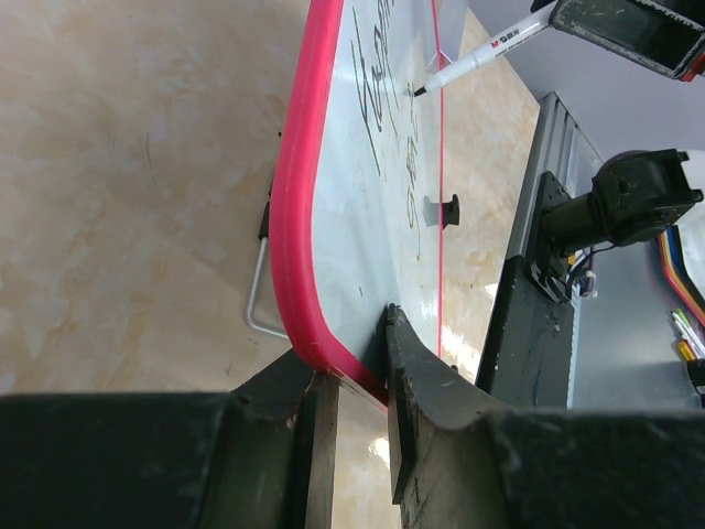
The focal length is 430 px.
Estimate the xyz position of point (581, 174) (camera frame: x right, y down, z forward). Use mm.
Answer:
(354, -144, 679)

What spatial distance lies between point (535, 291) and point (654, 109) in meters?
0.432

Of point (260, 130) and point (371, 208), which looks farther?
point (260, 130)

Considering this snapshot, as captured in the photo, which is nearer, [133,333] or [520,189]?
[133,333]

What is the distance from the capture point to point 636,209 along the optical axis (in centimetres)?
43.1

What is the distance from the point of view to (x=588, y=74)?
0.670 metres

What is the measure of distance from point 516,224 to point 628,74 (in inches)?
14.05

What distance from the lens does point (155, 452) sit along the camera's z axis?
0.032 meters

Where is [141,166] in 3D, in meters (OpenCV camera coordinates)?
(-0.117, -0.053, 0.231)

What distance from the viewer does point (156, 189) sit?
0.765 ft

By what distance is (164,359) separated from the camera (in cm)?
21.2

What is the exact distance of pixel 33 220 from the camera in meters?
0.192

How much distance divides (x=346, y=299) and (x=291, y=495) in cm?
4.0

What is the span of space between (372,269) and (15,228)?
0.558ft

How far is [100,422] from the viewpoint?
1.28 inches

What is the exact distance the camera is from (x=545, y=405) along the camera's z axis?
424 millimetres

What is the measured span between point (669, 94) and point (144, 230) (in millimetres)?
766

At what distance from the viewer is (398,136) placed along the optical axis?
174 millimetres

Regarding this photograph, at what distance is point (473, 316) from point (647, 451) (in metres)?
0.386

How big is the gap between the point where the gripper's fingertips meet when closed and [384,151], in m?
0.058

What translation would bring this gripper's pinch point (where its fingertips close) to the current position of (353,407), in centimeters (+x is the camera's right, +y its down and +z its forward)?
(-0.4, 7.6, 13.8)

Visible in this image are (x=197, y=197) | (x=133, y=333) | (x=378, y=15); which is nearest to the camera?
(x=378, y=15)

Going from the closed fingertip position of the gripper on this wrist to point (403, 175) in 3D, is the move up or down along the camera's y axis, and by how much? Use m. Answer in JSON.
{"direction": "up", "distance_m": 0.057}

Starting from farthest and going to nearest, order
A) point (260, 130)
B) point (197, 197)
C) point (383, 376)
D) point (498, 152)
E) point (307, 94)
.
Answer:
1. point (498, 152)
2. point (260, 130)
3. point (197, 197)
4. point (383, 376)
5. point (307, 94)

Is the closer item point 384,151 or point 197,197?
point 384,151

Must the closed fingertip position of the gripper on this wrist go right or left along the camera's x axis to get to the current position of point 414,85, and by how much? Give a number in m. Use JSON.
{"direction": "right", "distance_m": 0.029}

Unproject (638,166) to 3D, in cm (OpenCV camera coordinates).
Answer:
(29.1, -10.2, 44.2)
